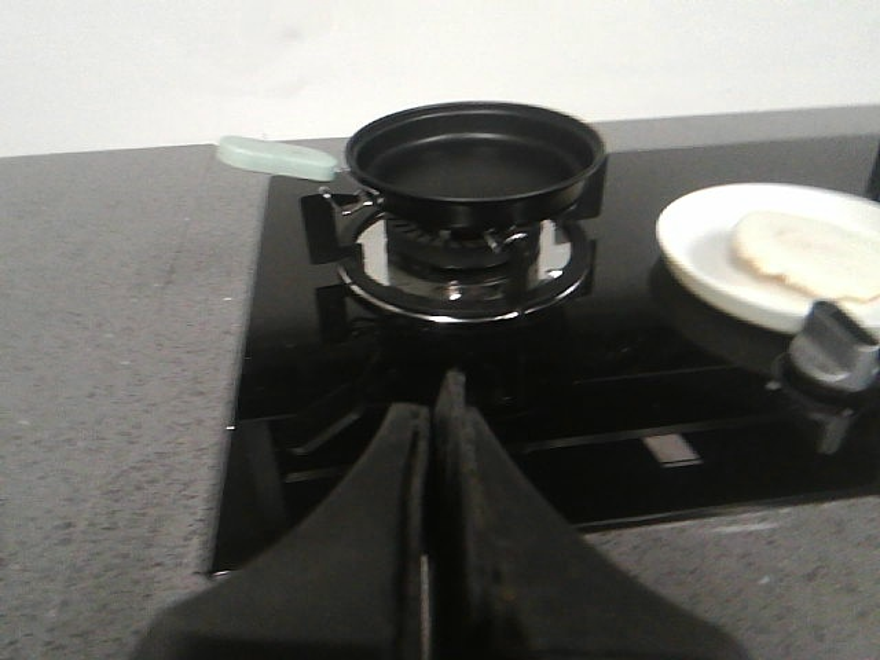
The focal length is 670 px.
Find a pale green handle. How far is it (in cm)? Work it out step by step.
Location: (275, 157)
Opposite edges: (215, 149), (340, 168)
Apparent span = √((340 - 215)² + (168 - 149)²) = 126 px
Actual span ≈ 6.7 cm
Depth = focal length × actual span / apparent span = 670 × 6.7 / 126 = 35.6 cm
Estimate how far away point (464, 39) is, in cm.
67.1
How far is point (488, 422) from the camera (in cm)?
34.2
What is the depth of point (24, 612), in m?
0.267
